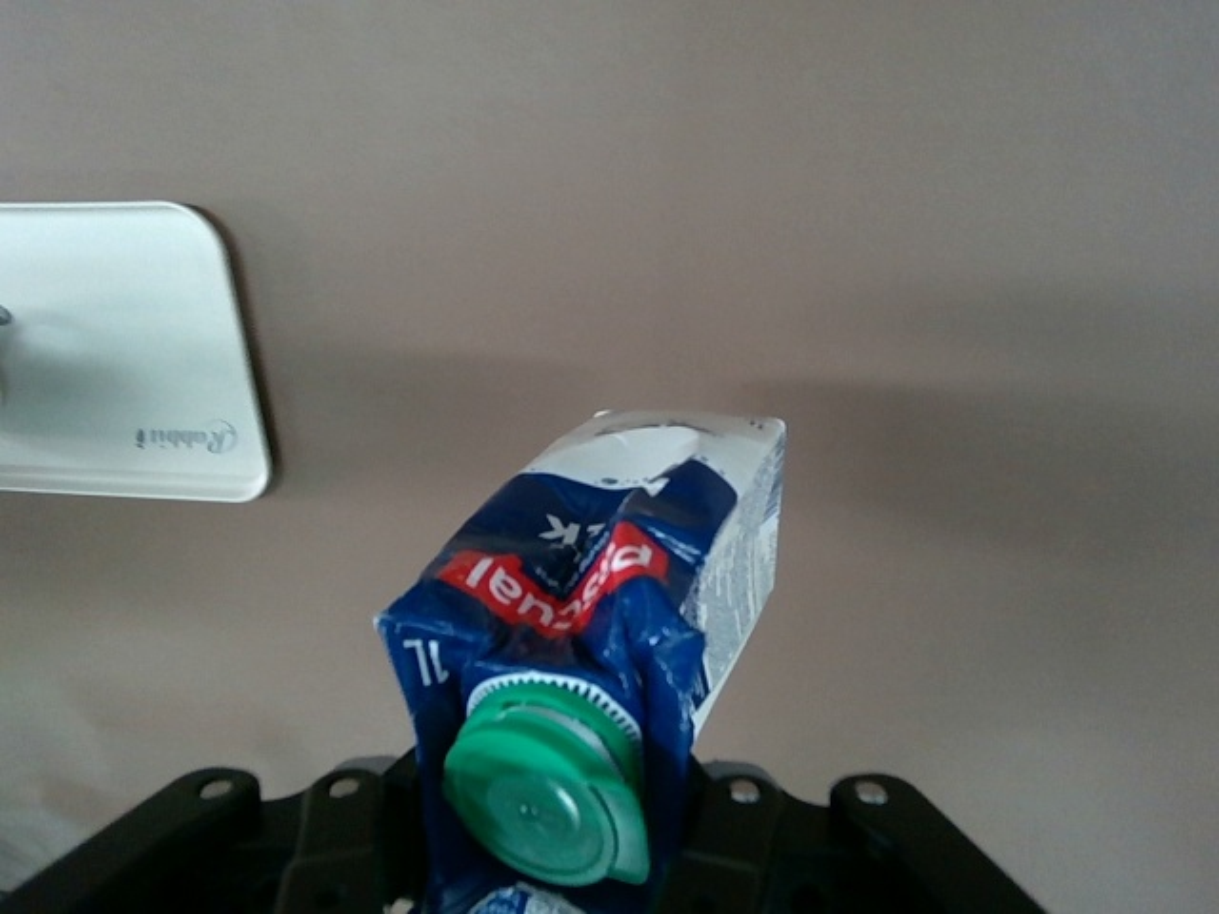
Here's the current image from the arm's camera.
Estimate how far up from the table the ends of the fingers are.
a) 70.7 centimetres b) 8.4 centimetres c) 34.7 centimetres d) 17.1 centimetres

c

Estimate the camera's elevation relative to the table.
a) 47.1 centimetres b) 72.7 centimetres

a

